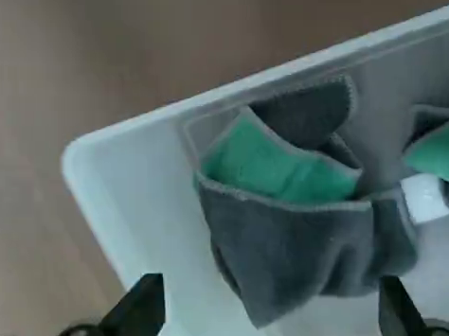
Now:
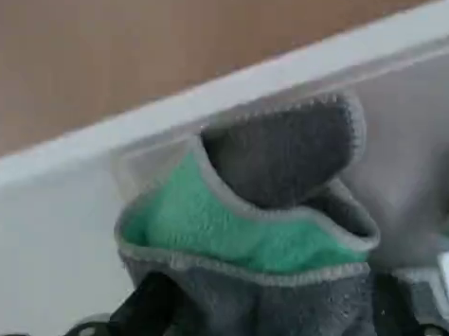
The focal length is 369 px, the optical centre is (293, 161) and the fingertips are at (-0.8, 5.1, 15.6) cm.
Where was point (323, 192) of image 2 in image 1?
[329, 141]
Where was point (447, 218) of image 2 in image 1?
[405, 152]
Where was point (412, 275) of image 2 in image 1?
[384, 195]
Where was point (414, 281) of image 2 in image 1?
[385, 200]
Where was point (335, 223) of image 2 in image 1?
[337, 161]
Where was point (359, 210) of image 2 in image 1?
[350, 154]
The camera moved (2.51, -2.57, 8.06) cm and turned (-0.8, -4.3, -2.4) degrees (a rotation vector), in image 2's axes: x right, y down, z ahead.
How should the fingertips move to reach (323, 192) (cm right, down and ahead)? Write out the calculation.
Same point in image 1: (329, 141)
Lens distortion: small
Corrected for the turn = (329, 141) rotated by (0.8, 4.3, 2.4) degrees = (358, 138)
Parallax in y = 138 - 192 = -54 px
Pixels from centre = 138 - 161 = -23 px
Depth = (focal length * move down - pixels from centre * move ahead) / parallax = (369 * (-2.57) - (-23) * 8.06) / (-54) = (-948.33 - (-185.38)) / (-54) = -762.95 / (-54) = 14.1 cm
Right of the camera = (x - centre x) * depth / focal length = (323 - 293) * 14.1 / 369 = 1.1 cm
Down from the camera = (y - centre y) * depth / focal length = (192 - 161) * 14.1 / 369 = 1.2 cm
From the fingertips = (right, down, depth) - fingertips = (1.1, 1.2, 14.1) - (-0.8, 5.1, 15.6) = (1.9, -3.9, -1.5) cm
Would closing now pinch that exact spot? no
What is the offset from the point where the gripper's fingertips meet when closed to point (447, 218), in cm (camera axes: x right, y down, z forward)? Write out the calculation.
Same point in image 1: (405, 152)
Lens distortion: small
Corrected for the turn = (405, 152) rotated by (0.8, 4.3, 2.4) degrees = (436, 152)
Parallax in y = 152 - 218 = -66 px
Pixels from centre = 152 - 161 = -9 px
Depth = (focal length * move down - pixels from centre * move ahead) / parallax = (369 * (-2.57) - (-9) * 8.06) / (-66) = (-948.33 - (-72.54)) / (-66) = -875.79 / (-66) = 13.3 cm
Right of the camera = (x - centre x) * depth / focal length = (447 - 293) * 13.3 / 369 = 5.6 cm
Down from the camera = (y - centre y) * depth / focal length = (218 - 161) * 13.3 / 369 = 2.1 cm
From the fingertips = (right, down, depth) - fingertips = (5.6, 2.1, 13.3) - (-0.8, 5.1, 15.6) = (6.4, -3.0, -2.3) cm
Would closing now pinch that exact spot? no
